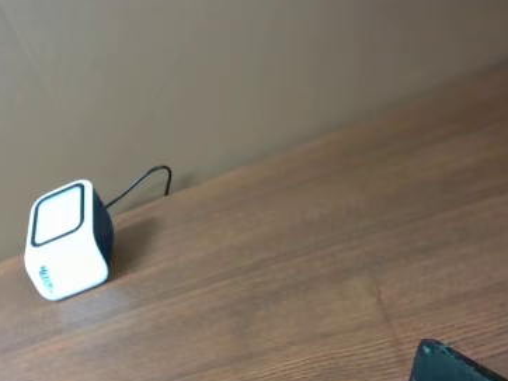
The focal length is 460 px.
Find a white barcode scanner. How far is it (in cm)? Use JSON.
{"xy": [70, 222], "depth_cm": 52.2}
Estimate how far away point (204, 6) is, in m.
0.56
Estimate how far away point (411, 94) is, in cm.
60.0
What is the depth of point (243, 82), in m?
0.60
